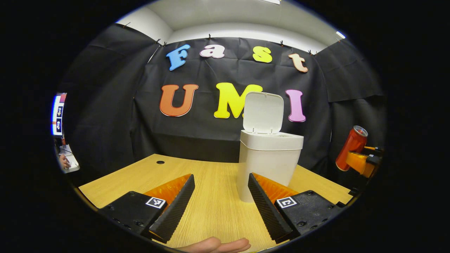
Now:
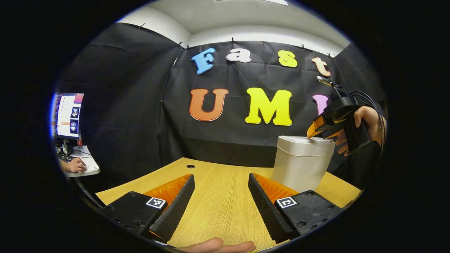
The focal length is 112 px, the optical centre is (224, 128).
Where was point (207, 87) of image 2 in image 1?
[178, 83]
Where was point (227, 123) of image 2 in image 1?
[196, 118]
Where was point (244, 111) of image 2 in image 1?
[213, 105]
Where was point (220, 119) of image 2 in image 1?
[189, 114]
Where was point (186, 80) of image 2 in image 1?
[158, 76]
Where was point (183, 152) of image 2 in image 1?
[154, 148]
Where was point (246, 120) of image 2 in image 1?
[215, 115]
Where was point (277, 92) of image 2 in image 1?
[248, 87]
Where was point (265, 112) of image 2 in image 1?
[235, 107]
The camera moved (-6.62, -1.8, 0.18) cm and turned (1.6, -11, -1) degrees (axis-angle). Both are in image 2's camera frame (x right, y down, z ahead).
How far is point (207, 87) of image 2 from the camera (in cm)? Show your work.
Same point in image 1: (178, 83)
Lens distortion: too large to triangulate
Estimated depth ≈ 78.4 cm
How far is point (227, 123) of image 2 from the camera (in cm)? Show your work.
Same point in image 1: (196, 118)
Lens distortion: small
Without the rotation = (196, 118) rotated by (-1.6, 11, 1) degrees = (218, 121)
Shift in x = 218 - 227 = -9 px, too small to triangulate
Estimated depth ≈ 74.7 cm
